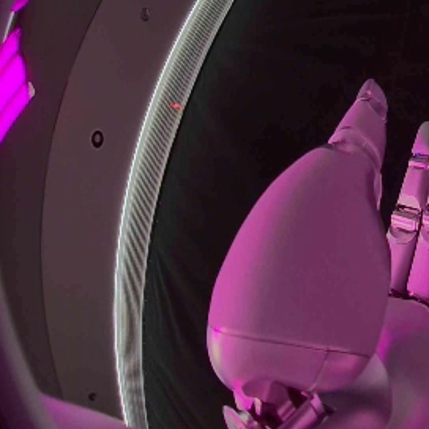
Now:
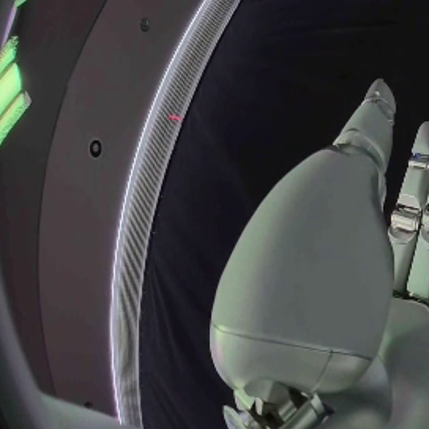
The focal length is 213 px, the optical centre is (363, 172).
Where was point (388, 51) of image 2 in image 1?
[389, 38]
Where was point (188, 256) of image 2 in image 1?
[190, 242]
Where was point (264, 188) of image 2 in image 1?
[265, 173]
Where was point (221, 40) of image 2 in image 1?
[222, 27]
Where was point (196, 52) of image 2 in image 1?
[196, 40]
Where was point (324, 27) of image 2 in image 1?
[325, 14]
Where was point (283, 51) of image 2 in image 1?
[284, 37]
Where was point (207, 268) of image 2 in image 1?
[209, 254]
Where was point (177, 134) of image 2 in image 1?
[178, 122]
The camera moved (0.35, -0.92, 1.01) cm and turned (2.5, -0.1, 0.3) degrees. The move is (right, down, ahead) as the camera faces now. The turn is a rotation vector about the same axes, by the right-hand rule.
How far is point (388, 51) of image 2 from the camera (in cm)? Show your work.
Same point in image 1: (389, 38)
Lens distortion: too large to triangulate
Depth by eye ≈ 73.1 cm
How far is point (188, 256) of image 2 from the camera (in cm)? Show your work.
Same point in image 1: (190, 242)
Lens distortion: too large to triangulate
Depth by eye ≈ 73.3 cm
